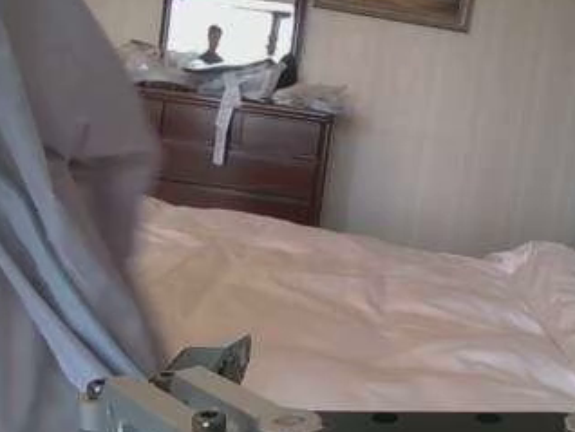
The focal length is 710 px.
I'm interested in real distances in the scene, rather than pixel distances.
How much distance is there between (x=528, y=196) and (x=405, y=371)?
3.001 m

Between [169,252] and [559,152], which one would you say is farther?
[559,152]

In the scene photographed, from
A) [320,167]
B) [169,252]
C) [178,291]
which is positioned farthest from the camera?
[320,167]

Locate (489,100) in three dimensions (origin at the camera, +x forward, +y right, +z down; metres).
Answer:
(3.590, 1.056, -0.608)

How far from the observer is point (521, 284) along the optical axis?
4.901 feet

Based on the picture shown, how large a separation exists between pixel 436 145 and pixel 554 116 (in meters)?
0.641

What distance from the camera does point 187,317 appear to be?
100.7 cm

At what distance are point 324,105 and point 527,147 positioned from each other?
3.816ft

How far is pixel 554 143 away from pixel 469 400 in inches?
121.54

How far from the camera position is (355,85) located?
3.650 metres

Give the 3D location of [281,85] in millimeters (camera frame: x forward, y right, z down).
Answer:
(3439, -24, -632)

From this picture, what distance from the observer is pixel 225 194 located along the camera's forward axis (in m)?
3.304

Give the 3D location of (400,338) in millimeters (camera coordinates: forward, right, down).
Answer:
(1016, 164, 177)

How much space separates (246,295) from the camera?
1149 millimetres

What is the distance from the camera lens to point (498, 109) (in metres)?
3.593

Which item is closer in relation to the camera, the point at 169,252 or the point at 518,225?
the point at 169,252

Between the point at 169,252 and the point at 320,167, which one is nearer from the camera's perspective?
the point at 169,252

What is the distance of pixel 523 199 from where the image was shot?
3646 mm

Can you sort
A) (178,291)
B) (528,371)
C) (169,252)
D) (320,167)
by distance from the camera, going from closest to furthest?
(528,371), (178,291), (169,252), (320,167)

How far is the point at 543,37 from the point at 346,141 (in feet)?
3.830

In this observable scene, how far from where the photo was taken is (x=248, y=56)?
3.640 meters

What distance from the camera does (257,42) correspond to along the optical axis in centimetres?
362.7

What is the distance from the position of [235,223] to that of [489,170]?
2.274 m
